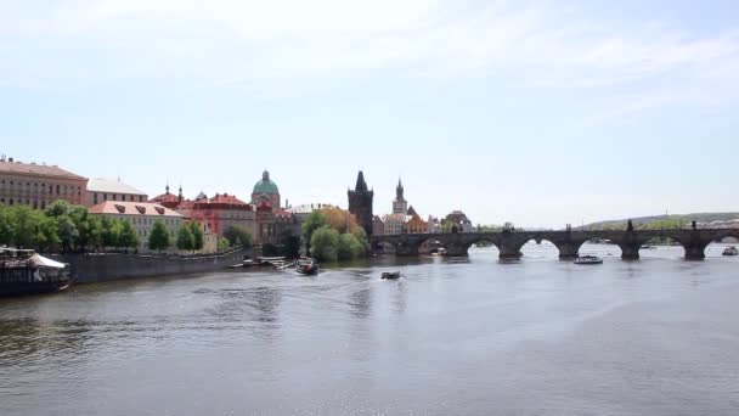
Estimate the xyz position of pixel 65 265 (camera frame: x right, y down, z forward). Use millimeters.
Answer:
(-28999, 5499, 74625)

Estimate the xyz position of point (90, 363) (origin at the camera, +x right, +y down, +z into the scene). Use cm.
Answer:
(-1307, 726, 3672)

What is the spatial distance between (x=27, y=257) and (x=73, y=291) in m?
5.26

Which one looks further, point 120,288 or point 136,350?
point 120,288

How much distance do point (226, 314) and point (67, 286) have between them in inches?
1059

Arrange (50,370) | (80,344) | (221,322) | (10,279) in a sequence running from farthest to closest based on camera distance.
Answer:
1. (10,279)
2. (221,322)
3. (80,344)
4. (50,370)

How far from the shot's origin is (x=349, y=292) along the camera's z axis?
72438 millimetres

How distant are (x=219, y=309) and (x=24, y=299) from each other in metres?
18.5

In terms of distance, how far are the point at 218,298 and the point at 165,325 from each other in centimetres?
1663

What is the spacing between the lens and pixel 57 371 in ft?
114

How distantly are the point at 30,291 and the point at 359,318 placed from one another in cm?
3211

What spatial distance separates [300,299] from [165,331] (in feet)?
65.0

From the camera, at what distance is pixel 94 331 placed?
4609 cm

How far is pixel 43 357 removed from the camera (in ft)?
125

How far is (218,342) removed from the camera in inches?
1678

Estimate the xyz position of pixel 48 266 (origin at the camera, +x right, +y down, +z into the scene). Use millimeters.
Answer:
(-29389, 5389, 71625)

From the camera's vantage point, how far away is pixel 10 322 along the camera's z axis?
49.8 metres

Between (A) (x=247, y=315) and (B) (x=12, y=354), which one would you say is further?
(A) (x=247, y=315)

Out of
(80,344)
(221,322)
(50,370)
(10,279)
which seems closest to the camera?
(50,370)

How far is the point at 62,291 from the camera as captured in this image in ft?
233

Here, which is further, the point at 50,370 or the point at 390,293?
the point at 390,293

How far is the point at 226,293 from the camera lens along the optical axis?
231 feet

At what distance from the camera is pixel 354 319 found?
172ft
